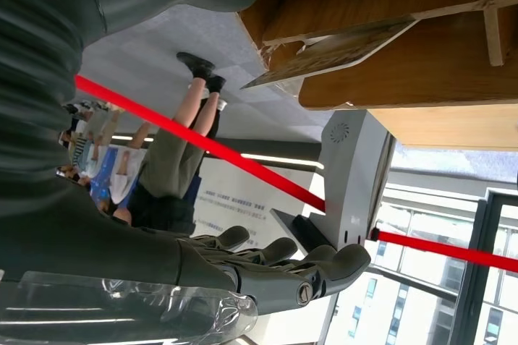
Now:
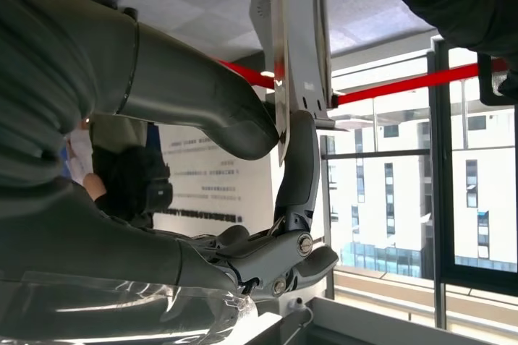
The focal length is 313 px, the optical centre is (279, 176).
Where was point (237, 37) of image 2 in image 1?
[303, 127]
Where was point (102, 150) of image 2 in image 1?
[143, 190]
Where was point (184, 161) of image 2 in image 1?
[211, 212]
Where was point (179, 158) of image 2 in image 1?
[207, 207]
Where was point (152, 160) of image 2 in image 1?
[183, 214]
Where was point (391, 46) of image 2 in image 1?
[444, 181]
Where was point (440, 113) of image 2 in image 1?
[478, 267]
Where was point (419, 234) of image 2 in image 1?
out of view
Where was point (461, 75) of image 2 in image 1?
[516, 269]
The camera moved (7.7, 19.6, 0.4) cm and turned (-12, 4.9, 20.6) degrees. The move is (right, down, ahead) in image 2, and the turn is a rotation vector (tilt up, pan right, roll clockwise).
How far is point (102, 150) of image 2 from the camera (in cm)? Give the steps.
Match in image 1: (143, 190)
Lens distortion: small
Without the rotation = (143, 190) rotated by (12, -4.9, -20.6) degrees = (113, 179)
Shift in y = 179 − 150 = 29 px
Pixels from centre = 179 − 176 = 3 px
Depth = (focal length × move down − pixels from centre × move ahead) ÷ shift = (313 × 19.6 − 3 × 0.4) ÷ 29 = (6134.8 − 1.2) ÷ 29 = 6133.6 ÷ 29 = 211.5 cm
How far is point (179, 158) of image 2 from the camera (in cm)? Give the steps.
Match in image 1: (207, 207)
Lens distortion: small
Without the rotation = (207, 207) rotated by (12, -4.9, -20.6) degrees = (183, 171)
Shift in y = 171 − 158 = 13 px
Pixels from centre = 171 − 176 = -5 px
Depth = (focal length × move down − pixels from centre × move ahead) ÷ shift = (313 × 19.6 − (-5) × 0.4) ÷ 13 = (6134.8 − (-2)) ÷ 13 = 6136.8 ÷ 13 = 472.1 cm
